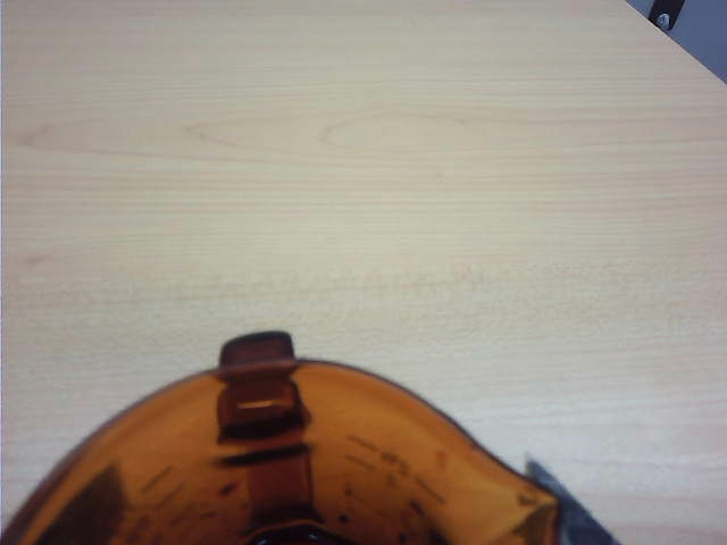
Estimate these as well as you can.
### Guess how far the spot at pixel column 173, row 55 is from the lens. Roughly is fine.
28 centimeters or so.

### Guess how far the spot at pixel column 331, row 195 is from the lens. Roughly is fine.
20 centimeters or so.

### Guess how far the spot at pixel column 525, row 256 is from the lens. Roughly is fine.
18 centimeters or so.

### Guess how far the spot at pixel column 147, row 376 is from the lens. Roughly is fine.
14 centimeters or so.

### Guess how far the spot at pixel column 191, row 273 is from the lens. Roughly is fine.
17 centimeters or so.

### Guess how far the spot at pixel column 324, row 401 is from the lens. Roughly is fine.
8 centimeters or so.

